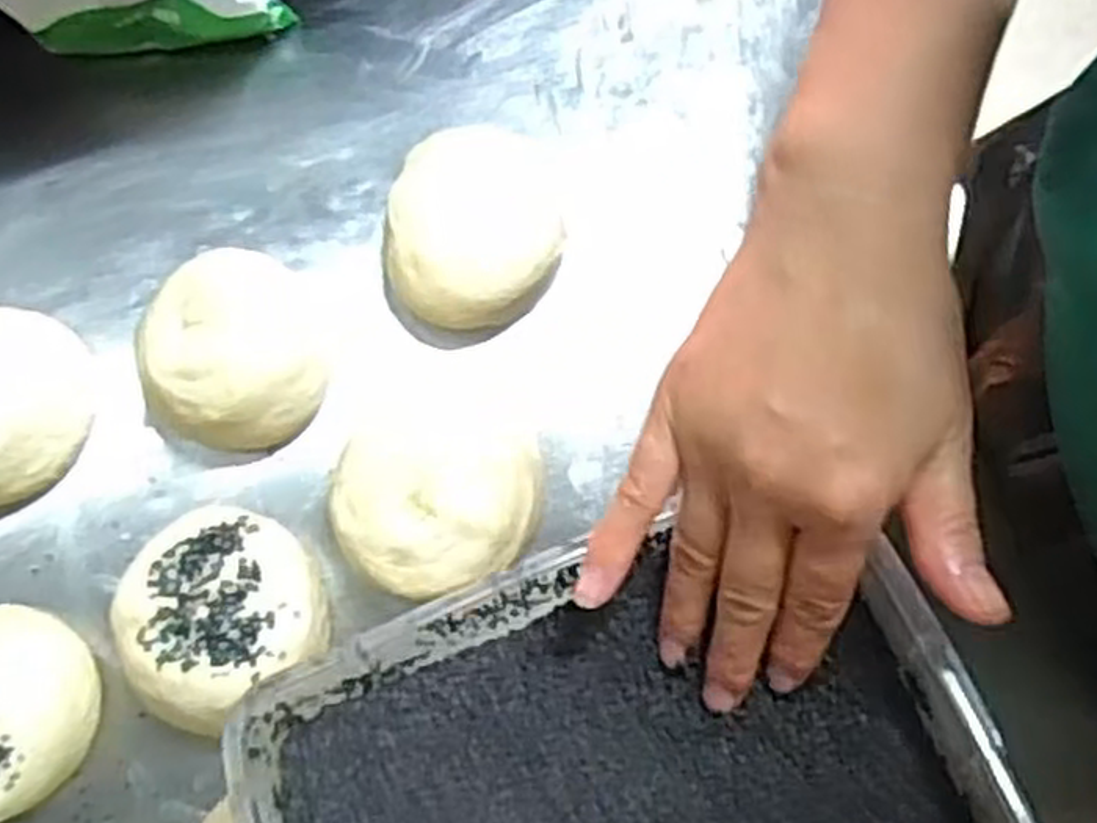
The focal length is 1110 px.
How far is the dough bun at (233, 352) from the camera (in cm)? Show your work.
Edges: (233, 248), (233, 455)
Real size ~ 8.3 cm
Size in the image = 455 - 248 = 207 px
Distance = focal length * real size / size in the image = 1110 * 8.3 / 207 = 44.5 cm
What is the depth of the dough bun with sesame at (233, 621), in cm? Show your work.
Edges: (129, 687), (306, 547)
Real size ~ 8.7 cm
Size in the image = sqrt((306 - 129)**2 + (687 - 547)**2) = 226 px
Distance = focal length * real size / size in the image = 1110 * 8.7 / 226 = 42.7 cm
